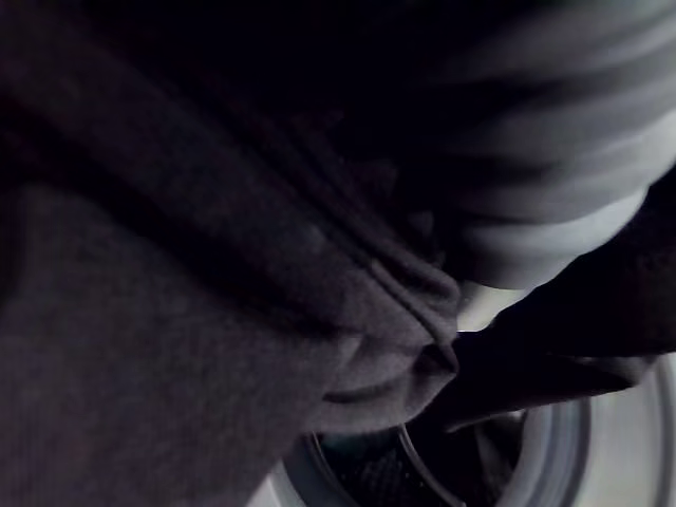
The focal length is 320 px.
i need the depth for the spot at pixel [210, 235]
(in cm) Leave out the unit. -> 6.9
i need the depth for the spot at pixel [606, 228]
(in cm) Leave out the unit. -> 8.0
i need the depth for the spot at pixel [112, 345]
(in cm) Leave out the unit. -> 6.1
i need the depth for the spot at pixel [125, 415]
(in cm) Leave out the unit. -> 6.1
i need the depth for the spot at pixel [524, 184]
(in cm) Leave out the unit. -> 7.0
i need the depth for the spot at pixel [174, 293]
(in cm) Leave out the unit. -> 6.8
